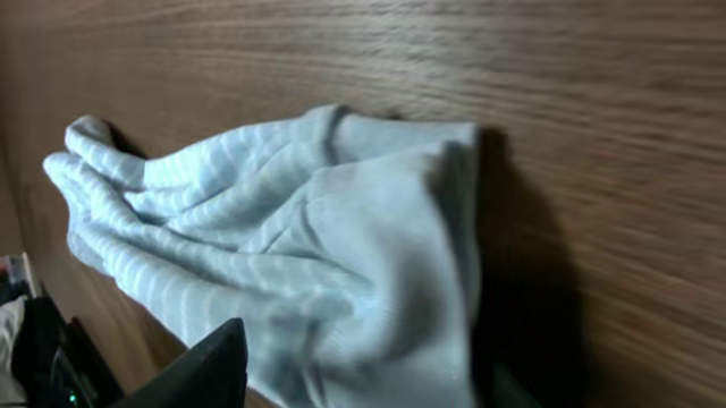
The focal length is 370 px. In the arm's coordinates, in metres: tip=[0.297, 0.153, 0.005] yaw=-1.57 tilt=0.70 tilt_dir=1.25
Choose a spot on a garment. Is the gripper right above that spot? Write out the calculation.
Garment: pixel (293, 227)
Where the gripper would land: (358, 337)
Error right in the image ~ -0.027 m
Error up in the image ~ 0.025 m
Image right, in the arm's axes = (cos(yaw), sin(yaw)) = (cos(-1.57), sin(-1.57)) = (0.001, -1.000)
Image up, in the arm's axes = (-sin(yaw), cos(yaw)) = (1.000, 0.001)
Move = error right * image right + error up * image up = -0.027 * (0.001, -1.000) + 0.025 * (1.000, 0.001) = (0.025, 0.027) m
Goal = tip + move = (0.297, 0.153) + (0.025, 0.027) = (0.322, 0.180) m
Distance to move = sqrt(0.025**2 + 0.027**2) = 0.037 m
Lined up (within 0.02 m)? 0.037 >= 0.02, so no
